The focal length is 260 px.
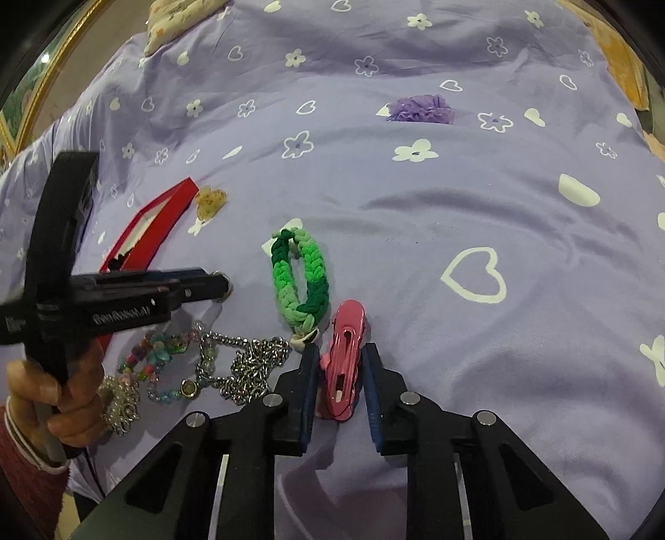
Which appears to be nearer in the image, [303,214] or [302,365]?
[302,365]

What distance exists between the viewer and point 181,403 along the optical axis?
130 mm

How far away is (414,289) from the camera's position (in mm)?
132

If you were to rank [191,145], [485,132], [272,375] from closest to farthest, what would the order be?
[272,375], [485,132], [191,145]

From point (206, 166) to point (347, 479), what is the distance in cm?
45.5

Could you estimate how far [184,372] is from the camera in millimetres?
148

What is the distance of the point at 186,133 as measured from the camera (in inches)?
16.86

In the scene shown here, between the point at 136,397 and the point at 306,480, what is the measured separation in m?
0.155

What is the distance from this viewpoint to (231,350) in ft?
0.491

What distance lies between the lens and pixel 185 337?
0.166 metres

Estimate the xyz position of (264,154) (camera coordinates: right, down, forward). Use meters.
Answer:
(-0.096, -0.173, 0.297)

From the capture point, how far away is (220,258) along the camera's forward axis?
0.693ft

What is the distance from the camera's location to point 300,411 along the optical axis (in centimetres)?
7.7

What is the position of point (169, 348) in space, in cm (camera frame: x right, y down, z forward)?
(-12.9, 4.8, 16.1)

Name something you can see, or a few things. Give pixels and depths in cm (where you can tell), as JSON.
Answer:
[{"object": "purple scrunchie", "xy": [422, 109], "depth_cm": 21.5}, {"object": "pink hair clip", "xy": [343, 353], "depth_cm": 11.7}, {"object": "green braided bracelet", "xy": [301, 276]}, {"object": "silver chain", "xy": [249, 366]}]

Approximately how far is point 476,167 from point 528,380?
0.166 m

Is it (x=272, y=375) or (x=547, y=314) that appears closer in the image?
(x=547, y=314)

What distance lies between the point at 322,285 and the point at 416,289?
0.053 metres
